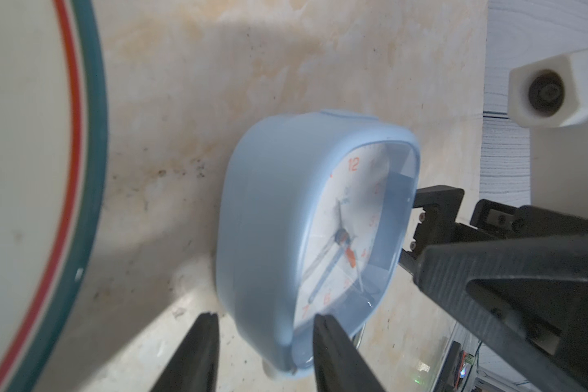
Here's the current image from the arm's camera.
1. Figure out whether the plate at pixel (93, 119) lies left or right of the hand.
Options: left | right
left
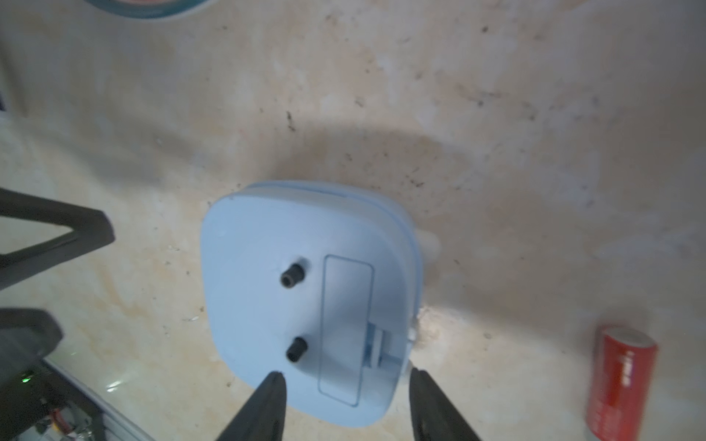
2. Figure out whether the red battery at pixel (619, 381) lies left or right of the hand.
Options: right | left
right
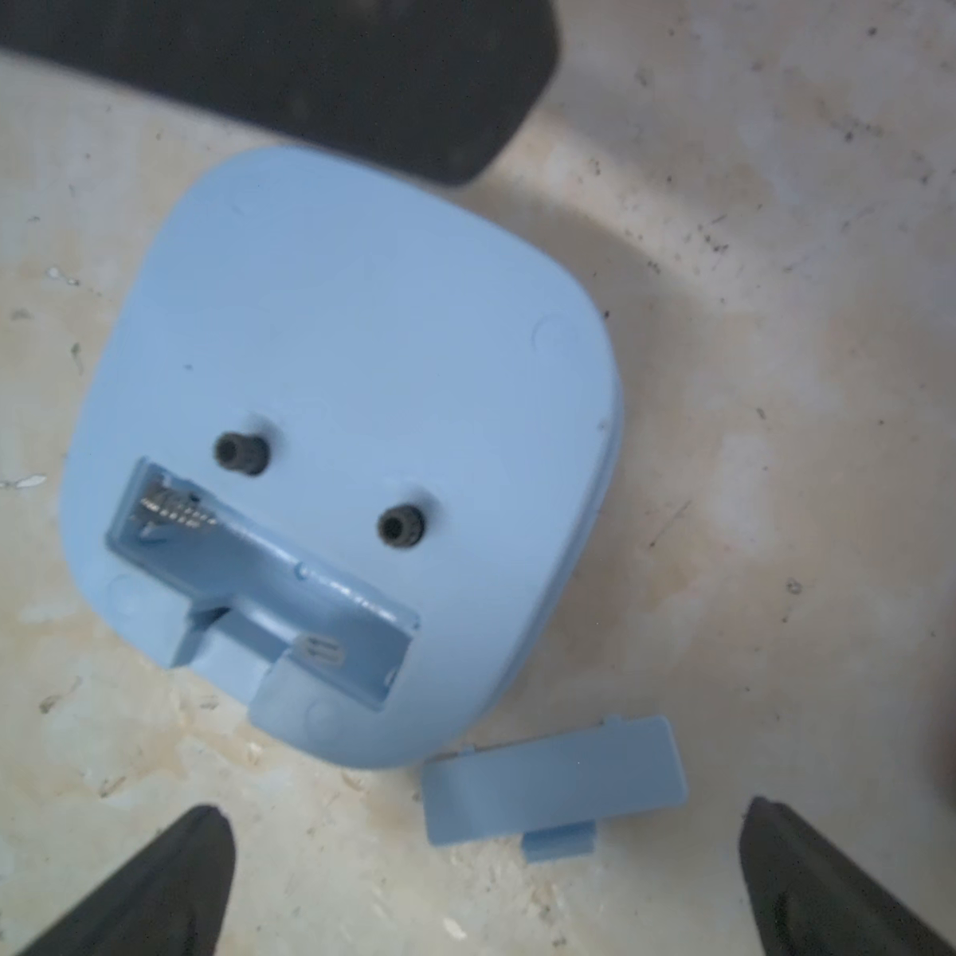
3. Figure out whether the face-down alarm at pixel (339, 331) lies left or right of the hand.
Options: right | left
left
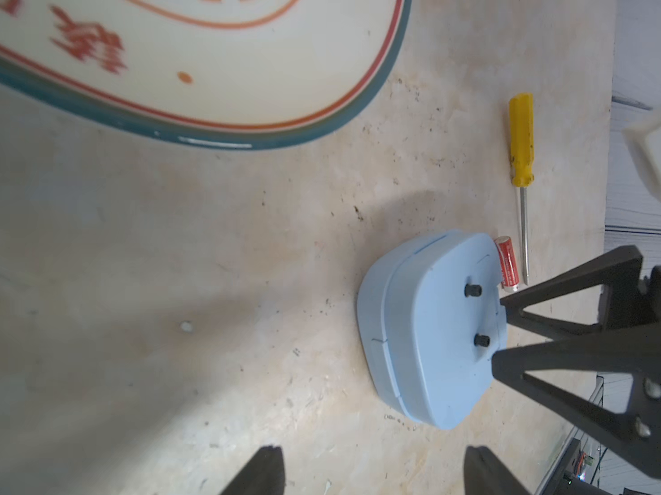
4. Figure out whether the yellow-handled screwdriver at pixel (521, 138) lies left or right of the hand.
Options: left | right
right
